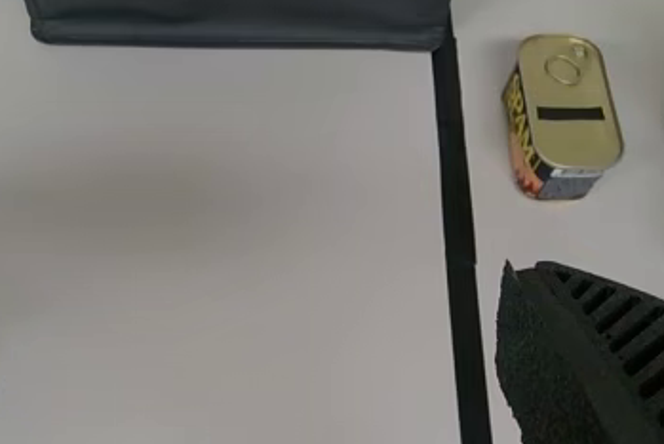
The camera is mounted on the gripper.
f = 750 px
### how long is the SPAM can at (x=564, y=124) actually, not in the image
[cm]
11 cm

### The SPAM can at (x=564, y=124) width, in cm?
6 cm

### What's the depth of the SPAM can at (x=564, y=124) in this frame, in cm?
46 cm

